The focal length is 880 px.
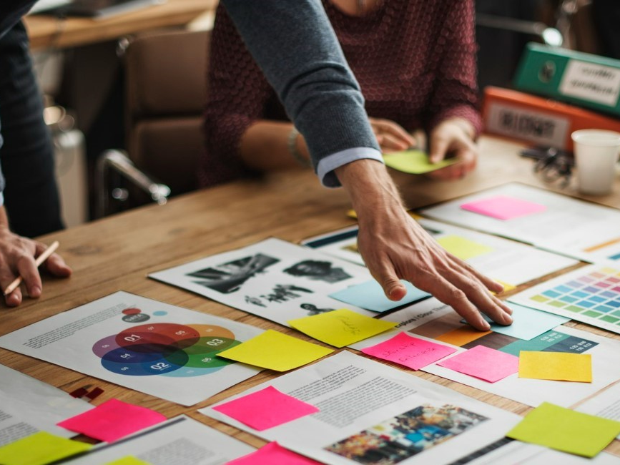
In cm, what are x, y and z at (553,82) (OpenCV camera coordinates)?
(55, -34, 197)

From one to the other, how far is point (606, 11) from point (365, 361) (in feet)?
8.21

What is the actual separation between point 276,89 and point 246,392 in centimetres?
55

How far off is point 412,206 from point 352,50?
498mm

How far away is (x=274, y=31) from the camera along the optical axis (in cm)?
130

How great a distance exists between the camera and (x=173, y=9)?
3304mm

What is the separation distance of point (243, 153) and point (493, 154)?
55 centimetres

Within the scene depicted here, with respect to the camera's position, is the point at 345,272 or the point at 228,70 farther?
the point at 228,70

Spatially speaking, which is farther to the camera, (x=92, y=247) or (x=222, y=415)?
(x=92, y=247)

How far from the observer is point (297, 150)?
1.66 metres

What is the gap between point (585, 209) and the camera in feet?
5.09

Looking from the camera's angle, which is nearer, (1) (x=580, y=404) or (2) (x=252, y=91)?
(1) (x=580, y=404)

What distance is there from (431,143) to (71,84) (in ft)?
7.64

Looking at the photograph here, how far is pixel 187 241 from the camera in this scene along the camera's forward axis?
140cm

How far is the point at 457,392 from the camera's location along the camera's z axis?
3.03ft

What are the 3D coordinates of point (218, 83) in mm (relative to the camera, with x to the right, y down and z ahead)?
(-188, -306, 1814)

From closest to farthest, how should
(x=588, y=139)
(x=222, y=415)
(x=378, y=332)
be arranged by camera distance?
(x=222, y=415) → (x=378, y=332) → (x=588, y=139)

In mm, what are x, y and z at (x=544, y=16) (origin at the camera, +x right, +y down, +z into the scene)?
(1029, -950, 3811)

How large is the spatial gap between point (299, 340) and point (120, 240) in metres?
0.47

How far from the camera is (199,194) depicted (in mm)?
1624

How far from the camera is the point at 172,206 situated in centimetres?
156

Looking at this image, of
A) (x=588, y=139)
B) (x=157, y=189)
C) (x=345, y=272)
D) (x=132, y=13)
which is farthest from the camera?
(x=132, y=13)

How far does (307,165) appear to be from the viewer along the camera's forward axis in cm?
170
